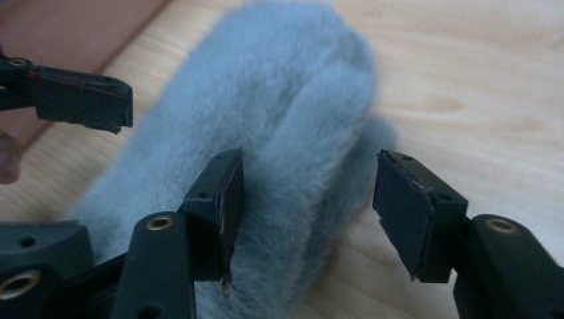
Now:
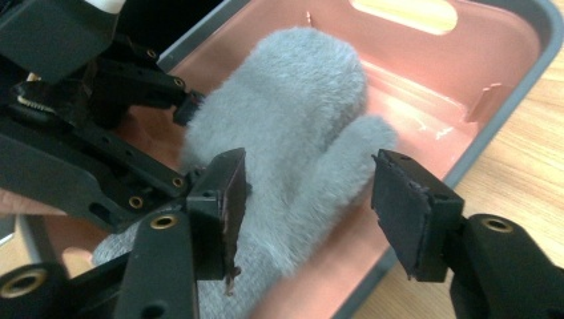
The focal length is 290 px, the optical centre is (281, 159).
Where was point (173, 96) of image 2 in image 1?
moved
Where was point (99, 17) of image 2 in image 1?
moved
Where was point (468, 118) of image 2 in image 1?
out of view
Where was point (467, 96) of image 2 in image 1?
out of view
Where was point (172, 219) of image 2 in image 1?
on the gripper
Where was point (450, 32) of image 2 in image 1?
out of view
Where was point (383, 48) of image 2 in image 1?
out of view
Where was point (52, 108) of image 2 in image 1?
moved
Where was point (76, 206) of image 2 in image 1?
moved
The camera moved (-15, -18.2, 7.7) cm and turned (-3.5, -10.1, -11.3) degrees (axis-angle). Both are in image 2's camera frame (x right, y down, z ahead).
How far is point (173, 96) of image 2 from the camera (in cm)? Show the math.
Same point in image 1: it moved, so can't triangulate
Estimated depth ≈ 17.0 cm
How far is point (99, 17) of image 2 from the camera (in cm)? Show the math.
Same point in image 1: it moved, so can't triangulate
Estimated depth ≈ 10.1 cm
